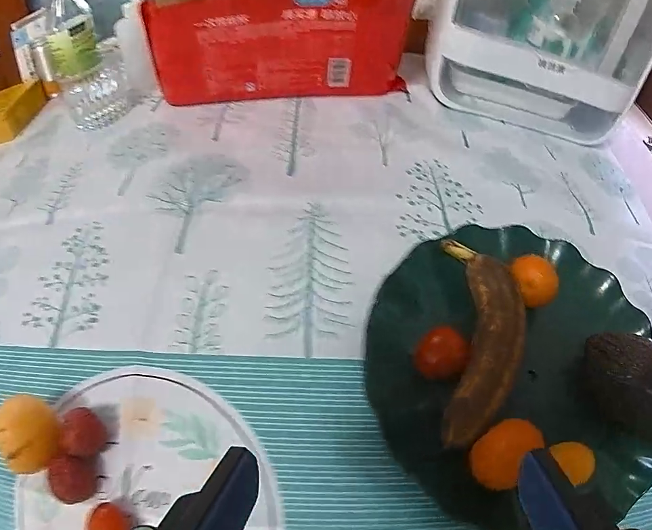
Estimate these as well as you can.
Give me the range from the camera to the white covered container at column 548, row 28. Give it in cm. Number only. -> 35.9
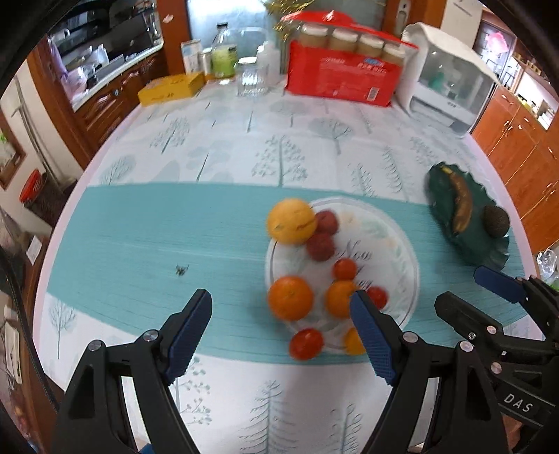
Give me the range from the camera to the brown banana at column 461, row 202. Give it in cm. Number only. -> 26.5
